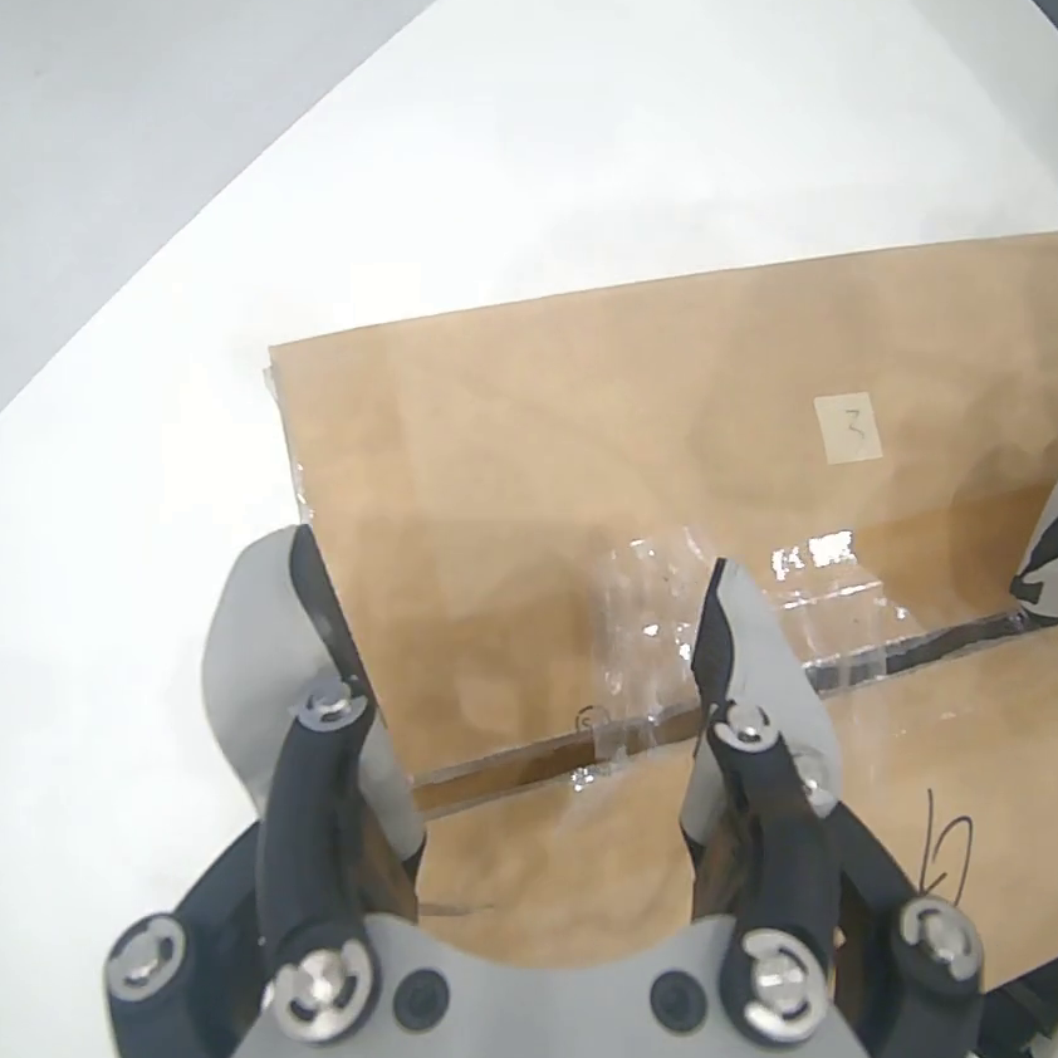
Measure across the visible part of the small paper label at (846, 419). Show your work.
True size ≈ 2.0 cm
Endpoints: (840, 395), (856, 460)
Size in the image = √((856 − 840)² + (460 − 395)²) = 67 px
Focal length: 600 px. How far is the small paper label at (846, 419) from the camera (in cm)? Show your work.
Depth = focal length × true size / size in the image = 600 × 2.0 / 67 = 17.9 cm
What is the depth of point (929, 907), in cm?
6.9
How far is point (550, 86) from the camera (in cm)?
33.0
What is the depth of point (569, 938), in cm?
15.7
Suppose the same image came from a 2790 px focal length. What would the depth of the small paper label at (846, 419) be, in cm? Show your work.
Depth = focal length × true size / size in the image = 2790 × 2.0 / 67 = 83.3 cm
